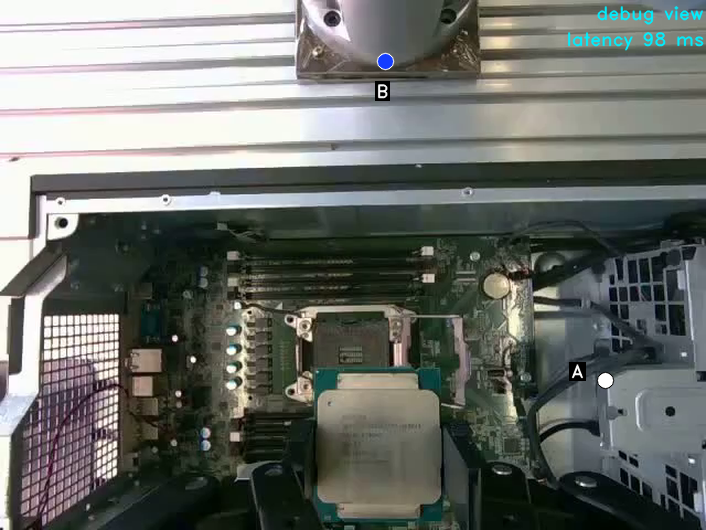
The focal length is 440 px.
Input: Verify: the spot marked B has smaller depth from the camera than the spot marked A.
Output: no
